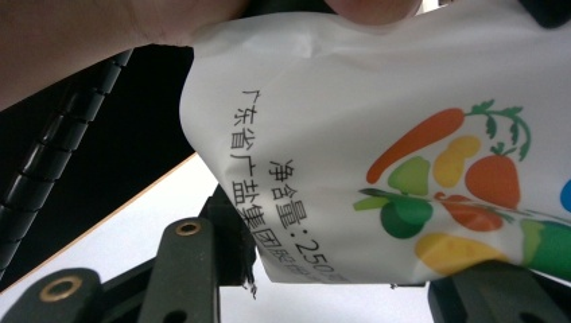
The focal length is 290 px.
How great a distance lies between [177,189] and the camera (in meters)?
0.40

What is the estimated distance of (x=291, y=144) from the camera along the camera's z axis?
6.2 cm

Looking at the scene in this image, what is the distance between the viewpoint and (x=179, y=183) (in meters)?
0.41

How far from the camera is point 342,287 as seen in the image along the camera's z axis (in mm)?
210

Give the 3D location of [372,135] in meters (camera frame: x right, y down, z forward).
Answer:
(0.018, -0.005, 0.059)

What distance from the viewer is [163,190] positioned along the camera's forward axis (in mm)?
411

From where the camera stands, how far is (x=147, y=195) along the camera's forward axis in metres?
0.41

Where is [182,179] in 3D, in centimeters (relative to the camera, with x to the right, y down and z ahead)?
(-14.8, 2.7, 42.3)

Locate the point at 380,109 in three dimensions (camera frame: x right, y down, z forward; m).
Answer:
(0.019, -0.010, 0.059)

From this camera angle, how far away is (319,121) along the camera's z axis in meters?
0.07

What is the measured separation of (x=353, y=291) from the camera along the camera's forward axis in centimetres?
20.5

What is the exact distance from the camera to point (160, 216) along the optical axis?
356mm
